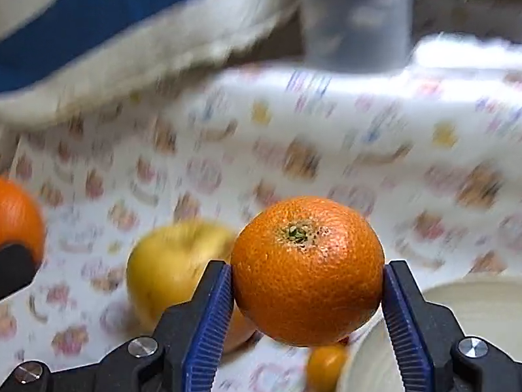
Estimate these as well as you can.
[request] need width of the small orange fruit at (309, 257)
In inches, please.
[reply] 1.7
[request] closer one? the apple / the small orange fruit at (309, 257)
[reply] small orange fruit
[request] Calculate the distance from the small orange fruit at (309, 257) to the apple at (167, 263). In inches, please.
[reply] 5.4
